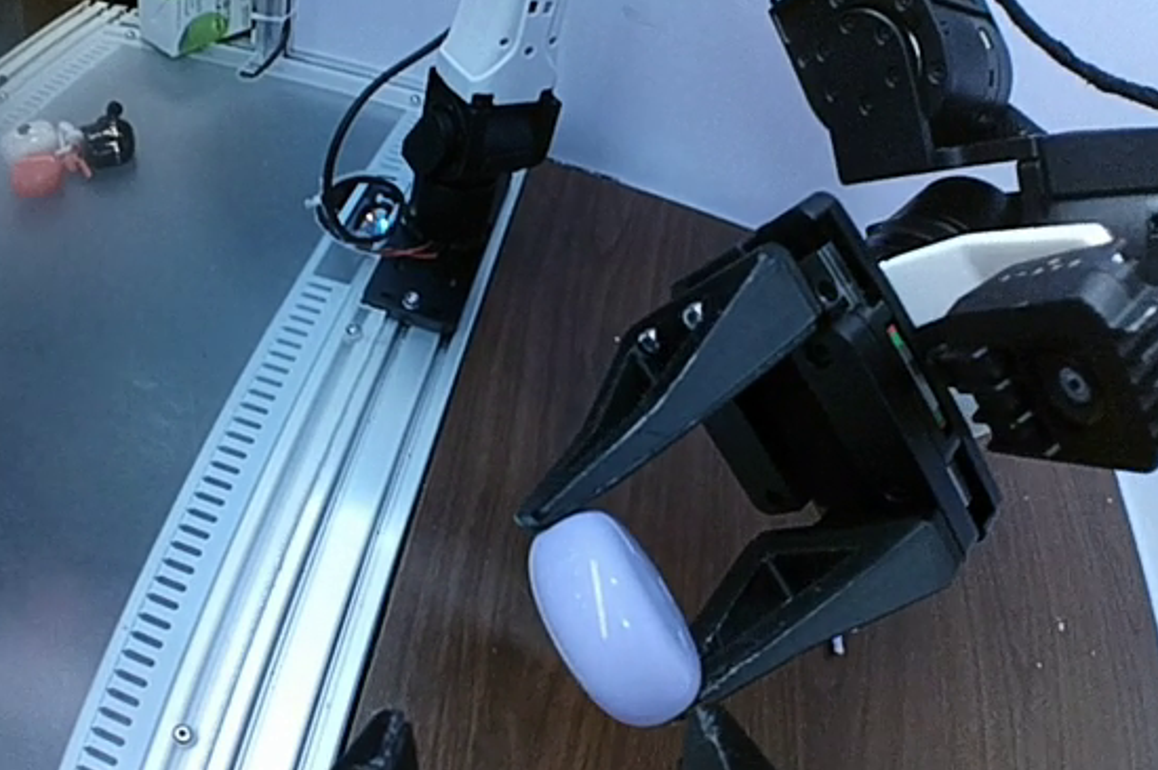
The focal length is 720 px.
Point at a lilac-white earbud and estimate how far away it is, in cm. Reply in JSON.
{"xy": [615, 623], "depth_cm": 12.4}
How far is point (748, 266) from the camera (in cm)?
15.1
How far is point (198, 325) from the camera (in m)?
0.436
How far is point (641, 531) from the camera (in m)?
0.427
